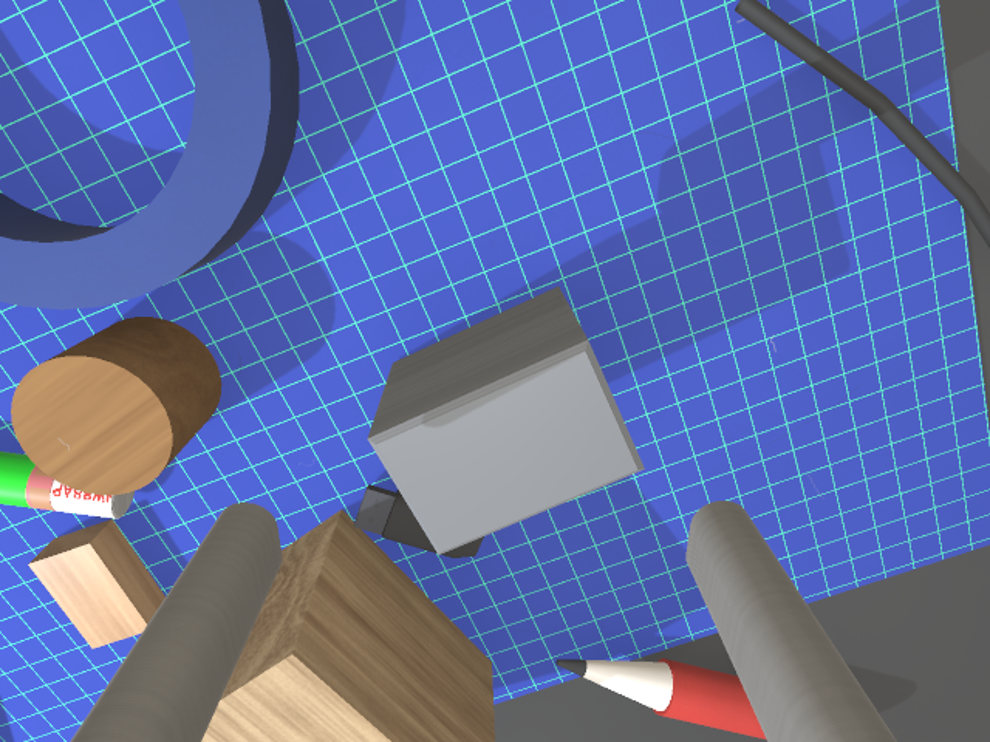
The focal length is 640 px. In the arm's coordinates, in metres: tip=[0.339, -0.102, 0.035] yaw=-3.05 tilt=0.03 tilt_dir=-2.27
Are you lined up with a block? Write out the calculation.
Block: at (500, 424)
Spot straight below the gripper: (482, 468)
Offset right in the image ≈ 0.003 m
Offset up in the image ≈ 0.011 m
Image right, in the arm's axes = (cos(yaw), sin(yaw)) = (cos(-3.05), sin(-3.05)) = (-0.996, -0.091)
Image up, in the arm's axes = (-sin(yaw), cos(yaw)) = (0.091, -0.996)
Move = offset right × image right + offset up × image up = 0.003 × (-0.996, -0.091) + 0.011 × (0.091, -0.996) = (-0.002, -0.011) m
Target = tip + move = (0.339, -0.102) + (-0.002, -0.011) = (0.337, -0.113) m
Distance to move = √((-0.002)² + (-0.011)²) = 0.011 m
Lined up (within 0.02 m)? 0.011 < 0.02, so yes
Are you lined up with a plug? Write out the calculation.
Plug: at (399, 523)
Spot straight below the gripper: (482, 468)
Offset right in the image ≈ -0.024 m
Offset up in the image ≈ -0.041 m
Image right, in the arm's axes = (cos(yaw), sin(yaw)) = (cos(-3.05), sin(-3.05)) = (-0.996, -0.091)
Image up, in the arm's axes = (-sin(yaw), cos(yaw)) = (0.091, -0.996)
Move = offset right × image right + offset up × image up = -0.024 × (-0.996, -0.091) + (-0.041) × (0.091, -0.996) = (0.020, 0.043) m
Target = tip + move = (0.339, -0.102) + (0.020, 0.043) = (0.359, -0.059) m
Distance to move = √(0.020² + 0.043²) = 0.047 m
Lined up (within 0.02 m)? 0.047 ≥ 0.02, so no
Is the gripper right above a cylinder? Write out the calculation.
Cylinder: at (116, 405)
Spot straight below the gripper: (482, 468)
Offset right in the image ≈ -0.085 m
Offset up in the image ≈ 0.008 m
Image right, in the arm's axes = (cos(yaw), sin(yaw)) = (cos(-3.05), sin(-3.05)) = (-0.996, -0.091)
Image up, in the arm's axes = (-sin(yaw), cos(yaw)) = (0.091, -0.996)
Move = offset right × image right + offset up × image up = -0.085 × (-0.996, -0.091) + 0.008 × (0.091, -0.996) = (0.085, 0.000) m
Target = tip + move = (0.339, -0.102) + (0.085, 0.000) = (0.424, -0.102) m
Distance to move = √(0.085² + 0.000²) = 0.085 m
Lined up (within 0.02 m)? 0.085 ≥ 0.02, so no
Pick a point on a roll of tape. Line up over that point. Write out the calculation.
Roll of tape: at (203, 184)
Spot straight below the gripper: (482, 468)
Offset right in the image ≈ -0.061 m
Offset up in the image ≈ 0.057 m
Image right, in the arm's axes = (cos(yaw), sin(yaw)) = (cos(-3.05), sin(-3.05)) = (-0.996, -0.091)
Image up, in the arm's axes = (-sin(yaw), cos(yaw)) = (0.091, -0.996)
Move = offset right × image right + offset up × image up = -0.061 × (-0.996, -0.091) + 0.057 × (0.091, -0.996) = (0.066, -0.051) m
Target = tip + move = (0.339, -0.102) + (0.066, -0.051) = (0.405, -0.153) m
Distance to move = √(0.066² + (-0.051)²) = 0.083 m
Lined up already (within 0.02 m)? 0.083 ≥ 0.02, so no
